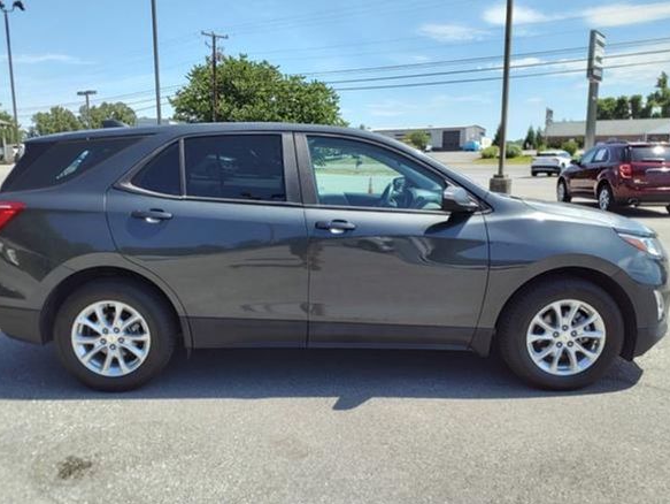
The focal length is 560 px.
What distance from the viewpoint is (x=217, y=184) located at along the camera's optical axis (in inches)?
144

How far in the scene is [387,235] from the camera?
11.6ft

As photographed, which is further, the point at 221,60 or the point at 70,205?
the point at 221,60

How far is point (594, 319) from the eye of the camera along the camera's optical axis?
3.63m

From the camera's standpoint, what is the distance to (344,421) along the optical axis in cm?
328

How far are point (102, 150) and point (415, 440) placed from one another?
268 cm

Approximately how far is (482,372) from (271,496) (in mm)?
1998

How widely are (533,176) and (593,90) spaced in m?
6.33

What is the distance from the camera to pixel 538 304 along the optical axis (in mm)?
3596

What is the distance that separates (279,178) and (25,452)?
211 centimetres

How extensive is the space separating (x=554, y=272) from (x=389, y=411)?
1.39 metres

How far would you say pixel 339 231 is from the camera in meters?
3.52

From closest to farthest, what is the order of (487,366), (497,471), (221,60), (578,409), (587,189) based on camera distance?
1. (497,471)
2. (578,409)
3. (487,366)
4. (587,189)
5. (221,60)

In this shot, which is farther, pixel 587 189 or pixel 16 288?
pixel 587 189

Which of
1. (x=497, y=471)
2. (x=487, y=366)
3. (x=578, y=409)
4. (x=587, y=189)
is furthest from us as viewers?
(x=587, y=189)

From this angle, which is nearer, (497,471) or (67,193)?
(497,471)

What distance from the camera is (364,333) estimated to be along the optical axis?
3.62 meters

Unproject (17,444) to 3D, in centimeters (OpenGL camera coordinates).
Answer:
(-172, -104, -303)

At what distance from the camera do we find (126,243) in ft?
11.6

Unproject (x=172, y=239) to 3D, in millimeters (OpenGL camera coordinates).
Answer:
(-1017, 76, -3529)

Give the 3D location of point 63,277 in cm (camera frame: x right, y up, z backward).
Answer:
(-172, -16, -356)

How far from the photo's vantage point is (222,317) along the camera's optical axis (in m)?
3.63

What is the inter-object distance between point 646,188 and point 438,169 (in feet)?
34.8
